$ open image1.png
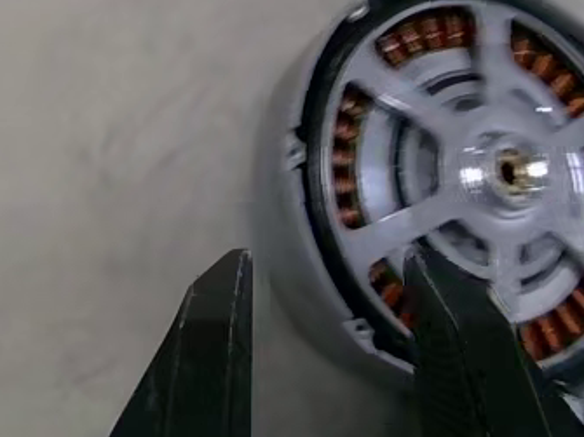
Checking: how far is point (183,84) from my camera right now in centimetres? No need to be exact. 14
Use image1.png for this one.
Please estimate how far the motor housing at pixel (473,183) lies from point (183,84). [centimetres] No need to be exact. 6
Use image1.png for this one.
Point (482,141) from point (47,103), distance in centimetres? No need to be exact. 9
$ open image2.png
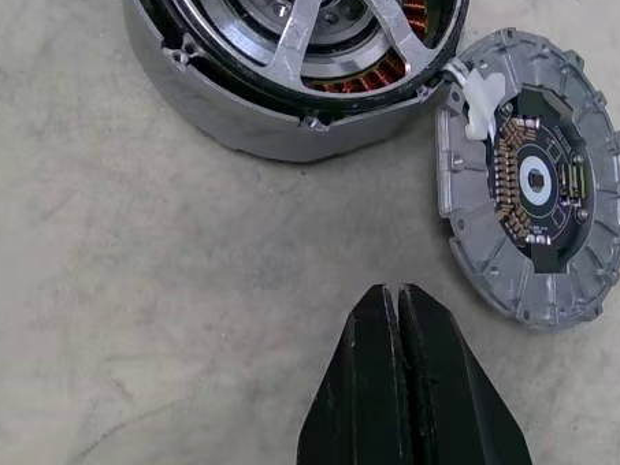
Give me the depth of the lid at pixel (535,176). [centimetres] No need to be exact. 15
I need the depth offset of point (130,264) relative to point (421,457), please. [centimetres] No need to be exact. 6
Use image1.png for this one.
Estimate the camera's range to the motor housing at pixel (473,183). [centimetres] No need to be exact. 13
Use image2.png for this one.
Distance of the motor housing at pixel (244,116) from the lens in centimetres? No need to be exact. 12
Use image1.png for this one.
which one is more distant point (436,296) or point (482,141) point (482,141)
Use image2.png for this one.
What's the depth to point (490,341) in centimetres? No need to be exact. 15
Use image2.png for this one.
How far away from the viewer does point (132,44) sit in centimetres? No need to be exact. 13
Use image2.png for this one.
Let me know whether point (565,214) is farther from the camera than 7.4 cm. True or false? True.
